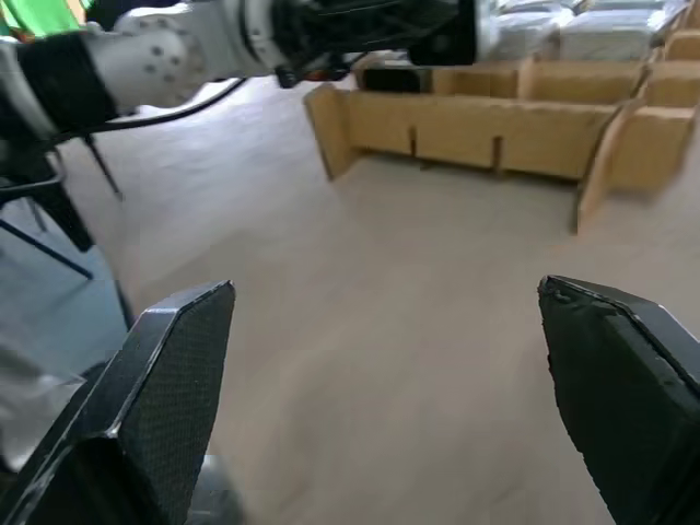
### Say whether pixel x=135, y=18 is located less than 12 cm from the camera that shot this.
no

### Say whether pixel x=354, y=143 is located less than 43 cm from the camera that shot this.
yes

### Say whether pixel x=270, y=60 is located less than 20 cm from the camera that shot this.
no

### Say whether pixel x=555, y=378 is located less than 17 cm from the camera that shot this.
yes

